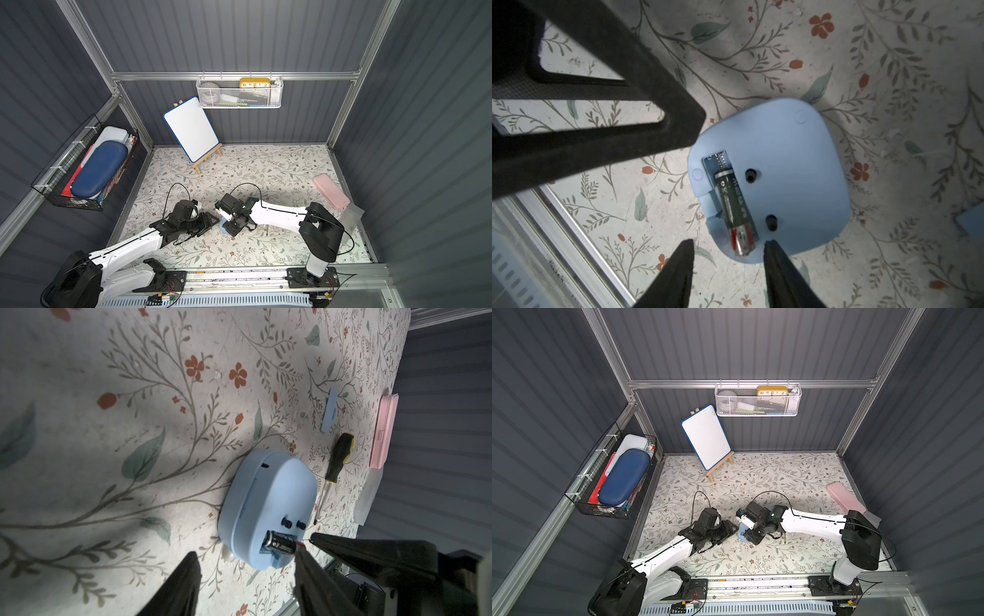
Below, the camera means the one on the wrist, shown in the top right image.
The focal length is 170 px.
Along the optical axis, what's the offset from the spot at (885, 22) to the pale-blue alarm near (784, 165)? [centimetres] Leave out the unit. -2
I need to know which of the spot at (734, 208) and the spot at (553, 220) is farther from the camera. spot at (553, 220)
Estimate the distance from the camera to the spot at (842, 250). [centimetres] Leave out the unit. 14
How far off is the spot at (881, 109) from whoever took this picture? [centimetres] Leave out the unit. 13
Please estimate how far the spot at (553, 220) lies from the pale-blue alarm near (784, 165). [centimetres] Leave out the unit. 24
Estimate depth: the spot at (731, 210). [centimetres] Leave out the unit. 10
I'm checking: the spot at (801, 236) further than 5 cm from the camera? yes
